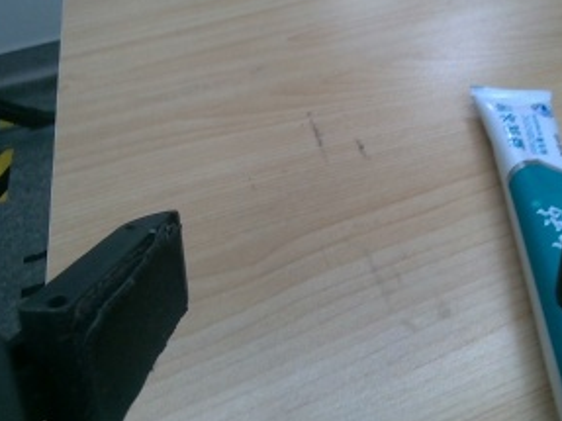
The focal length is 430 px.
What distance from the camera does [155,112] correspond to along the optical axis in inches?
10.84

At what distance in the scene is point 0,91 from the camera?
134.9 centimetres

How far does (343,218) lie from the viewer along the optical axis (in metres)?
0.209

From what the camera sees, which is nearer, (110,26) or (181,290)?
(181,290)

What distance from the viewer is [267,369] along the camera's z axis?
173 mm

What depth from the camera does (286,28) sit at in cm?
31.4

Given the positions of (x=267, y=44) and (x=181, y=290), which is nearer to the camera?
(x=181, y=290)

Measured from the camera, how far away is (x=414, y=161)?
0.223m

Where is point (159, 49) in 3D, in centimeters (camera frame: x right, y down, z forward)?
(-8.7, -11.6, 31.6)

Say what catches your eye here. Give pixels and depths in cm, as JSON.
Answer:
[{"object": "tube", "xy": [543, 224], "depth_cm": 16.4}]

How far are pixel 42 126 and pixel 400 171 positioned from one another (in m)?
1.261

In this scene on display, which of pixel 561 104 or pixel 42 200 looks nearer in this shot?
pixel 561 104

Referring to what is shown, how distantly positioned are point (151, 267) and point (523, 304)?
157mm

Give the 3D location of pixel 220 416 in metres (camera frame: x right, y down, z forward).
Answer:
(-0.023, 0.078, 0.165)

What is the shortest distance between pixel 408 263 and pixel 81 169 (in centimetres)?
18.9

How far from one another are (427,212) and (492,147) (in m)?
0.059

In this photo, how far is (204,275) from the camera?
202 millimetres

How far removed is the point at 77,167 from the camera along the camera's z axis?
256 mm
